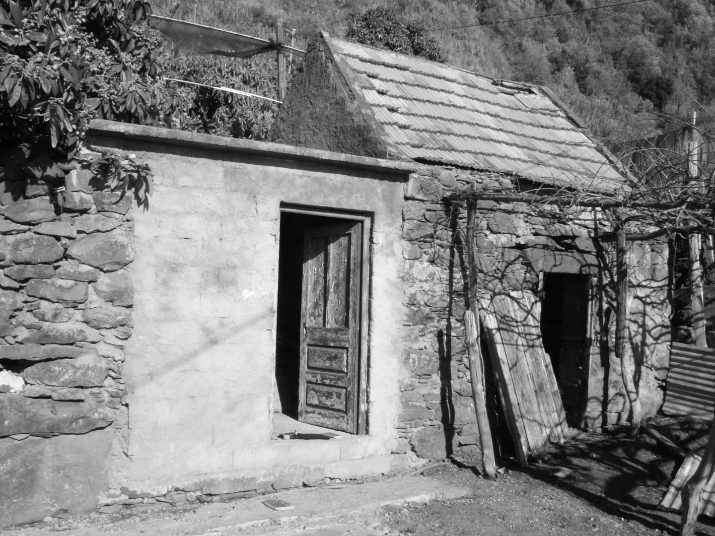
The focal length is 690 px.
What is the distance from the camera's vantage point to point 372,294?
6.35 metres

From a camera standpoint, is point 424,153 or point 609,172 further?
point 609,172

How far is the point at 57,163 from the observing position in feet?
16.4

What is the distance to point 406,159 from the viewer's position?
651cm

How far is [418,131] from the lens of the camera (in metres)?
7.23

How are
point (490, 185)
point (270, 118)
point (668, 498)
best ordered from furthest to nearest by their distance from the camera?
point (270, 118), point (490, 185), point (668, 498)

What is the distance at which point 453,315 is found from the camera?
6.71 meters

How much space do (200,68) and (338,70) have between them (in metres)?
6.49

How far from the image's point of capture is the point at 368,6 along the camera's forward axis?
2556 cm

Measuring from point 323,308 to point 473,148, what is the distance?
94.6 inches

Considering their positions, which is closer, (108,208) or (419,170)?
(108,208)

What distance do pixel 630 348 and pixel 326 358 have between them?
3689mm

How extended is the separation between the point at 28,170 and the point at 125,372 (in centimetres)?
163

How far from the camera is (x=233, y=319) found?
5.61 metres

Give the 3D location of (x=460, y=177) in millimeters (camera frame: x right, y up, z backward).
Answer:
(1028, 903, -6857)

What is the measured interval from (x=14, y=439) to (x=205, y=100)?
30.2ft

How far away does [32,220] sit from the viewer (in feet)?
16.2

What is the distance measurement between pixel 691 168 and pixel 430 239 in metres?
3.43

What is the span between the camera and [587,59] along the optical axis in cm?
2684

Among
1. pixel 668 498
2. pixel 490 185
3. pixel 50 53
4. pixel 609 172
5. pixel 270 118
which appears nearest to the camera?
pixel 50 53

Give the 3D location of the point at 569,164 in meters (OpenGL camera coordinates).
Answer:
(2.58, 1.26, -8.34)

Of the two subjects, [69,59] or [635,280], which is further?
[635,280]

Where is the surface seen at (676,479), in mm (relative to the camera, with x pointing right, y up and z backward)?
(2830, -1874, -6062)
